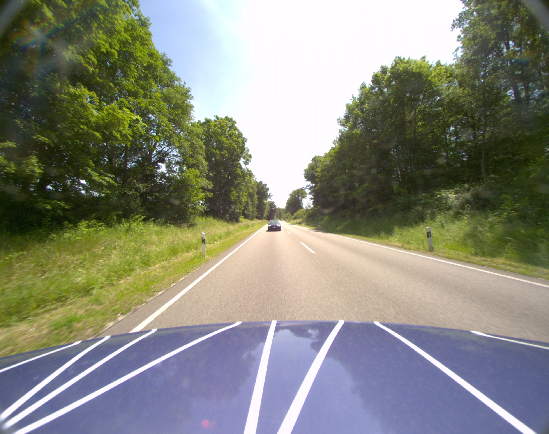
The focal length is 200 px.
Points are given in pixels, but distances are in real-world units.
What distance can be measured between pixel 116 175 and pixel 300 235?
16079 millimetres

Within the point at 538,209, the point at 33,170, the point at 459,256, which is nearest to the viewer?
the point at 33,170

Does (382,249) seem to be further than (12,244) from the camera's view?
Yes

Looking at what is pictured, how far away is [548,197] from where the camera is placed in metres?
10.1

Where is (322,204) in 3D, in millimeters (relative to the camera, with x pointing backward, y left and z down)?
(-67526, -16294, -4249)

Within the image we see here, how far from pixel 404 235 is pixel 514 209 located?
5.02 meters

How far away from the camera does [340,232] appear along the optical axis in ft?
68.5

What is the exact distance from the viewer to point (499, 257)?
23.6 ft

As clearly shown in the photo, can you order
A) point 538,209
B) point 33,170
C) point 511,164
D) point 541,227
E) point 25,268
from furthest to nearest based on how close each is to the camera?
point 511,164
point 538,209
point 541,227
point 33,170
point 25,268

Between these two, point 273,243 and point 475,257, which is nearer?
point 475,257

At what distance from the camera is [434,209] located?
56.8 ft

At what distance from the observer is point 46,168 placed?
8141 millimetres

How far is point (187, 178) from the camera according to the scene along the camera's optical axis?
1802 cm

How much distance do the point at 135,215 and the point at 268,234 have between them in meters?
12.4

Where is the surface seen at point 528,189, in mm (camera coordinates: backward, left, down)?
(-12705, -16115, -1716)

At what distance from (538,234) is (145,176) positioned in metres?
24.1

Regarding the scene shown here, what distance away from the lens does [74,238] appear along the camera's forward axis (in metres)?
8.14

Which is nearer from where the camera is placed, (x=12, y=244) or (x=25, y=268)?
(x=25, y=268)

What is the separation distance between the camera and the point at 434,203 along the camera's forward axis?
58.1ft

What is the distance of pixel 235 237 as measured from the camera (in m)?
18.7

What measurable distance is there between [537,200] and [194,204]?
24.6 metres

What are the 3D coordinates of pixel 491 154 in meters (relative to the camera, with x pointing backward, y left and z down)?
(-20.20, -21.87, -6.28)

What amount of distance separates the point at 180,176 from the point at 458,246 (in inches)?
804
